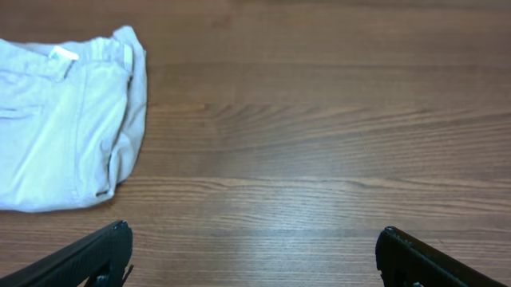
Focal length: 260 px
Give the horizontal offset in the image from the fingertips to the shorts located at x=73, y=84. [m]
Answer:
Should be 0.255 metres to the left.
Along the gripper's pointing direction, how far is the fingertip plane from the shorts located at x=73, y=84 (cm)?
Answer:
Around 28.7 centimetres to go.
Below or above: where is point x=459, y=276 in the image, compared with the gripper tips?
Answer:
Point x=459, y=276 appears below the gripper tips in the image.
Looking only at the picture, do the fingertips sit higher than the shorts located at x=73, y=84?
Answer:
No.
